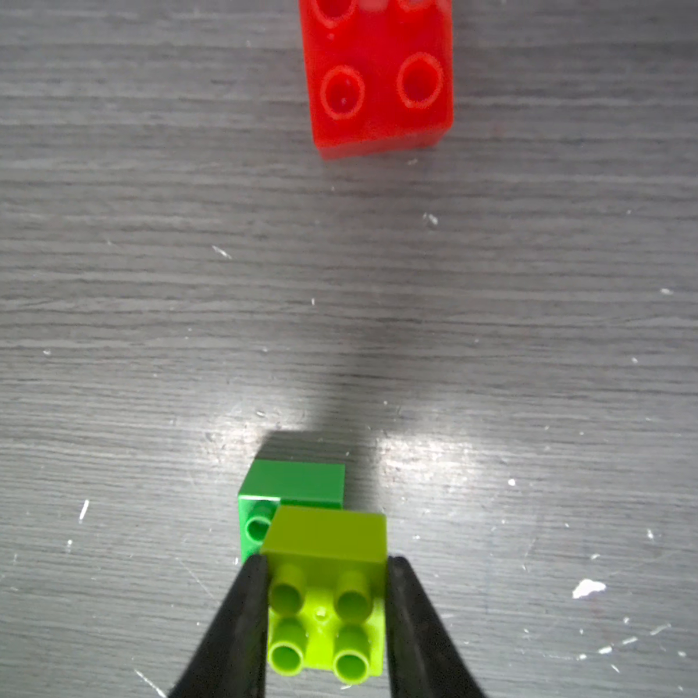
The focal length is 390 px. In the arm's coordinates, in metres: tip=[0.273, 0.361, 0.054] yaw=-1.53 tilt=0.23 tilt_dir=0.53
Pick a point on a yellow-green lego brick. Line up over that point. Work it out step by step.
Yellow-green lego brick: pixel (324, 603)
Where the gripper would land: (341, 575)
Gap right in the image: about -0.003 m
Gap up in the image: about -0.002 m
Image right, in the arm's axes = (cos(yaw), sin(yaw)) = (cos(-1.53), sin(-1.53)) = (0.041, -0.999)
Image up, in the arm's axes = (-sin(yaw), cos(yaw)) = (0.999, 0.041)
Move = gap right * image right + gap up * image up = -0.003 * (0.041, -0.999) + (-0.002) * (0.999, 0.041) = (-0.002, 0.003) m
New position = tip + move = (0.273, 0.361) + (-0.002, 0.003) = (0.271, 0.364) m
Distance to move = sqrt((-0.002)^2 + 0.003^2) = 0.004 m
Lined up before moving (within 0.02 m)? 0.004 < 0.02, so yes
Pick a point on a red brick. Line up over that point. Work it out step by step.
Red brick: pixel (379, 79)
Where the gripper would land: (341, 575)
Gap right in the image: about 0.006 m
Gap up in the image: about 0.105 m
Image right, in the arm's axes = (cos(yaw), sin(yaw)) = (cos(-1.53), sin(-1.53)) = (0.041, -0.999)
Image up, in the arm's axes = (-sin(yaw), cos(yaw)) = (0.999, 0.041)
Move = gap right * image right + gap up * image up = 0.006 * (0.041, -0.999) + 0.105 * (0.999, 0.041) = (0.105, -0.002) m
New position = tip + move = (0.273, 0.361) + (0.105, -0.002) = (0.378, 0.359) m
Distance to move = sqrt(0.105^2 + (-0.002)^2) = 0.105 m
Lined up before moving (within 0.02 m)? 0.105 >= 0.02, so no
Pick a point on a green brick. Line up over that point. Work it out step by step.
Green brick: pixel (283, 490)
Where the gripper would land: (341, 575)
Gap right in the image: about -0.020 m
Gap up in the image: about 0.006 m
Image right, in the arm's axes = (cos(yaw), sin(yaw)) = (cos(-1.53), sin(-1.53)) = (0.041, -0.999)
Image up, in the arm's axes = (-sin(yaw), cos(yaw)) = (0.999, 0.041)
Move = gap right * image right + gap up * image up = -0.020 * (0.041, -0.999) + 0.006 * (0.999, 0.041) = (0.005, 0.020) m
New position = tip + move = (0.273, 0.361) + (0.005, 0.020) = (0.278, 0.381) m
Distance to move = sqrt(0.005^2 + 0.020^2) = 0.021 m
Lined up before moving (within 0.02 m)? 0.021 >= 0.02, so no
